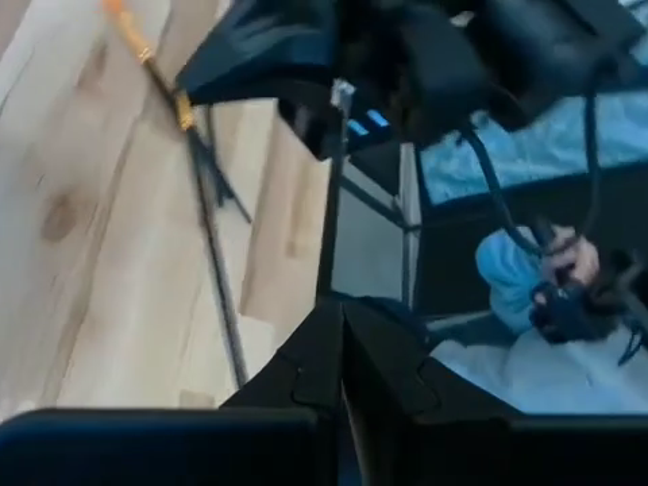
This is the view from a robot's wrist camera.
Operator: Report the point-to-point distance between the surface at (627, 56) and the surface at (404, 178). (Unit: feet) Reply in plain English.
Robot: Measured in 3D, the distance from the surface at (627, 56) to the surface at (404, 178) is 7 feet.
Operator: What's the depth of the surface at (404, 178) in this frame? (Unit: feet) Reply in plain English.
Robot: From the lens, the surface at (404, 178) is about 8 feet away.
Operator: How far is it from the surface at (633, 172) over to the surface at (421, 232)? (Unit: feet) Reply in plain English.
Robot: The estimated distance from the surface at (421, 232) to the surface at (633, 172) is 3 feet.
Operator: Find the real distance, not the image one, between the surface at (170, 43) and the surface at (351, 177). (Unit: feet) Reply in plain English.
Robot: A straight line from the surface at (170, 43) to the surface at (351, 177) would be 5 feet long.
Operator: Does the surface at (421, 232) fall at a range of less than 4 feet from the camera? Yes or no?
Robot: no
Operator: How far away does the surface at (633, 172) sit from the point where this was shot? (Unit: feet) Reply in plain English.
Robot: The z-distance from the camera to the surface at (633, 172) is 6 feet.
